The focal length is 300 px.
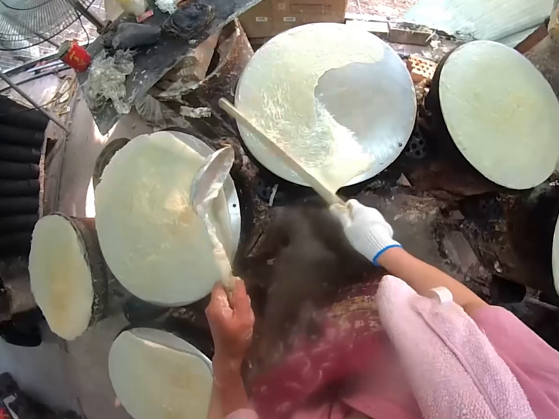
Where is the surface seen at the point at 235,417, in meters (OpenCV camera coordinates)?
(-0.052, 0.206, 0.243)

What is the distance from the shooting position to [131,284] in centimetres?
63.8

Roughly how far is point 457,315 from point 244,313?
0.887ft

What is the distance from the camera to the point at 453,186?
78.6 centimetres

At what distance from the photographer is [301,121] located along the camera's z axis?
0.592 m

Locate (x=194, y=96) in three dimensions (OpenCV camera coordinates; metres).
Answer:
(-0.247, -0.313, 0.775)

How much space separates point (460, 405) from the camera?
15.5cm

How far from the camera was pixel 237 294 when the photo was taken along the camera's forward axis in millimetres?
406

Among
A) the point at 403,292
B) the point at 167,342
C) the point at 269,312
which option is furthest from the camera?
the point at 269,312

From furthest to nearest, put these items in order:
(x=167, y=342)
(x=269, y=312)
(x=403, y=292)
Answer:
(x=269, y=312) > (x=167, y=342) > (x=403, y=292)

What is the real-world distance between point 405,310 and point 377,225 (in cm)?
24.1

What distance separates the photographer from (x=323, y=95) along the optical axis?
0.587 metres

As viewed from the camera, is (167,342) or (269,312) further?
(269,312)

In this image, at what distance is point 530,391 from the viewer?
0.143 m

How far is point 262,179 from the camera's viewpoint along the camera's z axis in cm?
85.1

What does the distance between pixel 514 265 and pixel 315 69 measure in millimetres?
843

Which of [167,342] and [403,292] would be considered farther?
[167,342]

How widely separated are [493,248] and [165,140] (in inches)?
41.16

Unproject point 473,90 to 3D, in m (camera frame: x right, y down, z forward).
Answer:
(0.431, -0.273, 0.534)

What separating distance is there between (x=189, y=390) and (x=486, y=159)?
888 mm

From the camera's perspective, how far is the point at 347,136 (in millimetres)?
582

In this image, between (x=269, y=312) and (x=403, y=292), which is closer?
(x=403, y=292)

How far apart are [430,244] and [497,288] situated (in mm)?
433
